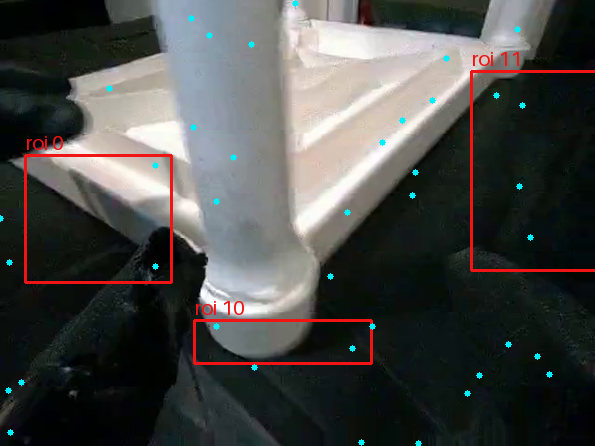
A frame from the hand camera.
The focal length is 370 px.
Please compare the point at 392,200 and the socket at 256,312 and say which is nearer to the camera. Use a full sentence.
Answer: Between the point at 392,200 and the socket at 256,312, the one that comes first in depth is the socket at 256,312.
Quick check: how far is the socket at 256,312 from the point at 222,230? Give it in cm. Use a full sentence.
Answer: The Euclidean distance from the socket at 256,312 to the point at 222,230 measures 3.8 centimeters.
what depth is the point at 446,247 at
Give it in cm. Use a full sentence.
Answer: The point at 446,247 sits 22.9 centimeters from the camera.
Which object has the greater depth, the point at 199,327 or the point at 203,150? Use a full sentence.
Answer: Comparing how far the point at 199,327 and the point at 203,150 are from the camera, the farther is the point at 199,327.
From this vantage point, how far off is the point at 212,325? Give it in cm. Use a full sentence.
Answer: The distance between the lens and the point at 212,325 is 16.8 centimeters.
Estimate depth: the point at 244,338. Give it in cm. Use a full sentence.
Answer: The camera's distance to the point at 244,338 comes out to 16.3 centimeters.
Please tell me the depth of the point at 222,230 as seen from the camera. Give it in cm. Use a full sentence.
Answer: In this image, the depth of the point at 222,230 is roughly 14.7 centimeters.
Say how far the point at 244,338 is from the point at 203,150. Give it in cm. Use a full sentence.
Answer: In the real scene, the point at 244,338 and the point at 203,150 are separated by 8.4 centimeters, point to point.
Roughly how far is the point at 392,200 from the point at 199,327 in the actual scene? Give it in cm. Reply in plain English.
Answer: Straight-line distance, the point at 392,200 to the point at 199,327: 16.2 centimeters.
